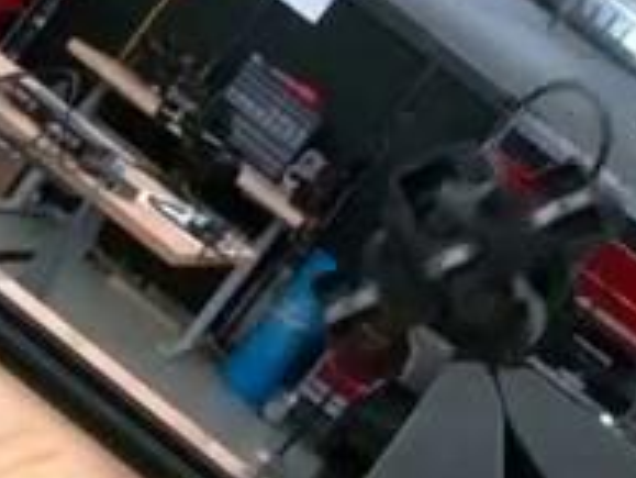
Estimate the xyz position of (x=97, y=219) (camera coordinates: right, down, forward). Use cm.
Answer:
(-48.4, -4.4, 241.0)

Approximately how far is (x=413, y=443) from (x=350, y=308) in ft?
1.785

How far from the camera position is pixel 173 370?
3.980m

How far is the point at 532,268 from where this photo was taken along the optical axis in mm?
604

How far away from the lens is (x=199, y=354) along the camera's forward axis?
4.302 m

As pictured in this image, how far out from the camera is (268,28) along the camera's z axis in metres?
4.402

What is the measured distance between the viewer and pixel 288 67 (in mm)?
4395

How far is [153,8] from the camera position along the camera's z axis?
14.310ft

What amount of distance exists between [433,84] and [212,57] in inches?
35.79

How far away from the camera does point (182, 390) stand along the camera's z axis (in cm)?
384.0

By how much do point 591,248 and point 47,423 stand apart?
1.264 ft

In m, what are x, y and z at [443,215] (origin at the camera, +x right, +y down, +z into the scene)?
(0.071, -0.013, 0.595)

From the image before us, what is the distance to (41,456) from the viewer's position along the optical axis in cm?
68.7

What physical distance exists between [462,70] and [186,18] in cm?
115.6

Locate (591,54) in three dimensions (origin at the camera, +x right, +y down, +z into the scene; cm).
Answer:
(116.2, -78.1, 444.6)

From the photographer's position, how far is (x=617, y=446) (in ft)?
0.273
